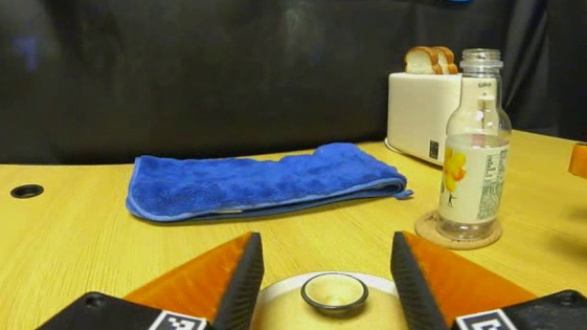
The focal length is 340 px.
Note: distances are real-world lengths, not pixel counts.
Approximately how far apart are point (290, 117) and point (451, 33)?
41.8cm

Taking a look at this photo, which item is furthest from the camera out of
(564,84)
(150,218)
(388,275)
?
(564,84)

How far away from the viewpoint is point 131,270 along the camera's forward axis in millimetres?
252

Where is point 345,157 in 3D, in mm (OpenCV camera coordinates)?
(74, -11, 473)

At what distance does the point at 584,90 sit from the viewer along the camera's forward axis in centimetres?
65.8

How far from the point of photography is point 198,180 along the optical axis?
1.279 feet

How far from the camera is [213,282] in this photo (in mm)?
114

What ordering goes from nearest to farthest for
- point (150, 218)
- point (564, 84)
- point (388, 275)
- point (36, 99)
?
point (388, 275) < point (150, 218) < point (36, 99) < point (564, 84)

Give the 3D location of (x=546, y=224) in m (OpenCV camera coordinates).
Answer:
(0.260, 0.090, 0.280)

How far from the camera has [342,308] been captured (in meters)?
0.130

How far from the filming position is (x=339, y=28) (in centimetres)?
54.6

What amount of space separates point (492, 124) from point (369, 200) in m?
0.188

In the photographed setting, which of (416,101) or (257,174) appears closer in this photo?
(257,174)

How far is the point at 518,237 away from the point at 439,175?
8.18 inches

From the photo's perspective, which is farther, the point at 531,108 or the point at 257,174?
the point at 531,108

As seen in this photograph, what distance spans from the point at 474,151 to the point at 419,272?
0.603 ft

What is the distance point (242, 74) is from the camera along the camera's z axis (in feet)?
1.756

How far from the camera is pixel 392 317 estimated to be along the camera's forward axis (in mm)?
133

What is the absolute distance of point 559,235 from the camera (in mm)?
255

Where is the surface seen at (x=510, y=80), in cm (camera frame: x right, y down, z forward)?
(58.1, -23.0, 73.7)

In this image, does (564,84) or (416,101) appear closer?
(416,101)

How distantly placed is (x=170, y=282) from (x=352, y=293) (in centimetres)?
7.4

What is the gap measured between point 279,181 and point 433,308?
29.5cm
